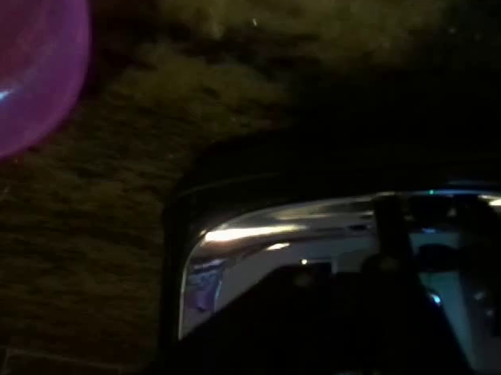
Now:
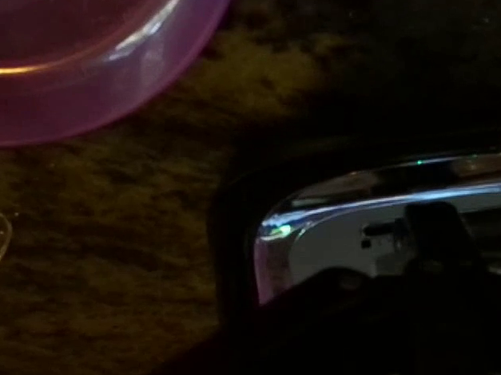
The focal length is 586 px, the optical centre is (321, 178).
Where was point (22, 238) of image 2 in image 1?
[13, 219]
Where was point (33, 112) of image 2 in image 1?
out of view
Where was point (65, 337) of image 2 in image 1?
[81, 295]
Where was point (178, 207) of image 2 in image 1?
[152, 199]
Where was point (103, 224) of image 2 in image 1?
[84, 210]
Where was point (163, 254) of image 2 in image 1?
[150, 236]
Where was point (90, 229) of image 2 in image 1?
[73, 214]
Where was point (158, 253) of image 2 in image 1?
[145, 236]
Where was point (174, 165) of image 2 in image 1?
[136, 164]
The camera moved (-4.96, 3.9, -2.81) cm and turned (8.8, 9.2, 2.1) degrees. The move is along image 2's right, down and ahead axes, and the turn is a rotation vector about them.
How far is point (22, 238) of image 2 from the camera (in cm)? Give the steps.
Match in image 1: (13, 219)
Lens distortion: small
Corrected for the turn = (13, 219) rotated by (-8.8, -9.2, -2.1) degrees = (-126, 336)
Disparity in x = -126 - 22 = -148 px
Pixels from centre = -126 - 321 = -447 px
Depth = (focal length × move right - pixels from centre × move ahead) / disparity = (586 × (-4.96) - (-447) × (-2.81)) / (-148) = (-2906.56 - 1256.07) / (-148) = -4162.63 / (-148) = 28.1 cm
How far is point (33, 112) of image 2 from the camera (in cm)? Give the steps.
Match in image 1: out of view, so can't triangulate
Depth ≈ 18.7 cm
